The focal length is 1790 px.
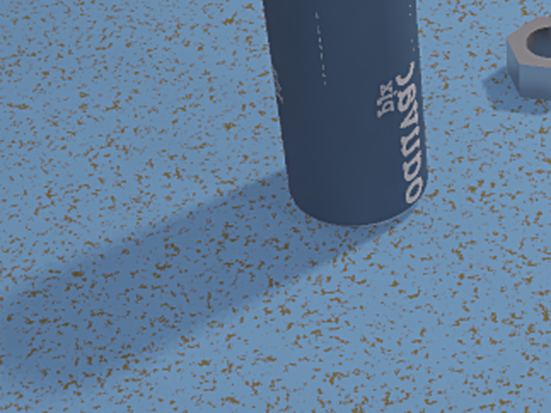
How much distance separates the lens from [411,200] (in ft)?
2.18

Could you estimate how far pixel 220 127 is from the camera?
71.9 cm

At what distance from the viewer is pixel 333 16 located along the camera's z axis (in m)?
0.60

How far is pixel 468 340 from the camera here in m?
0.62

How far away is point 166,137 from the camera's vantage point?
71.8cm

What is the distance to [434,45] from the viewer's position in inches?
29.27

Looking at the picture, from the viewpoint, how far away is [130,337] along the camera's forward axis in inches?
25.10

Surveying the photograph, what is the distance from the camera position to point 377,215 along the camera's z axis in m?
0.66
